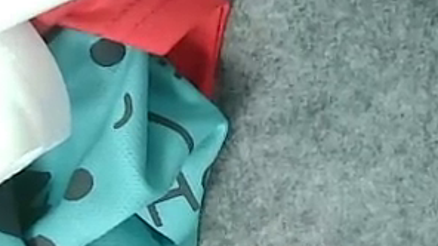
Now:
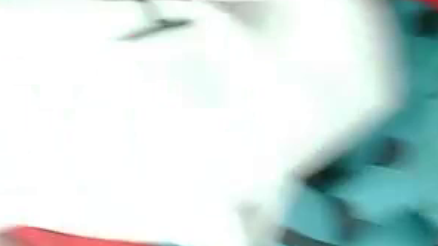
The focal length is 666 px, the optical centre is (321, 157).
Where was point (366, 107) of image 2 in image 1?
[21, 152]
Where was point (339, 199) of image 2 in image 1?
[39, 234]
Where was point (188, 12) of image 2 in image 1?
out of view
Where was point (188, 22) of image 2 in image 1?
out of view
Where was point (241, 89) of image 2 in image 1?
out of view
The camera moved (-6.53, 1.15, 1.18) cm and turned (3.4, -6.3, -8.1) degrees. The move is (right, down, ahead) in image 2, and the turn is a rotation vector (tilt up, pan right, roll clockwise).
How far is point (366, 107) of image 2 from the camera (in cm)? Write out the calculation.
Match in image 1: (21, 152)
Lens distortion: small
With the camera's turn undone = (21, 152) rotated by (-3.4, 6.3, 8.1) degrees = (106, 155)
Parallax in x = 106 − 366 = -260 px
Pixels from centre = 106 − 321 = -215 px
Depth = (focal length × move right − pixels from centre × move ahead) ÷ parallax = (666 × (-6.53) − (-215) × 1.18) ÷ (-260) = (-4348.98 − (-253.7)) ÷ (-260) = -4095.28 ÷ (-260) = 15.8 cm
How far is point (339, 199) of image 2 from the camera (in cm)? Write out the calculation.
Match in image 1: (39, 234)
Lens distortion: small
With the camera's turn undone = (39, 234) rotated by (-3.4, 6.3, 8.1) degrees = (110, 236)
Parallax in x = 110 − 339 = -229 px
Pixels from centre = 110 − 321 = -211 px
Depth = (focal length × move right − pixels from centre × move ahead) ÷ parallax = (666 × (-6.53) − (-211) × 1.18) ÷ (-229) = (-4348.98 − (-248.98)) ÷ (-229) = -4100 ÷ (-229) = 17.9 cm
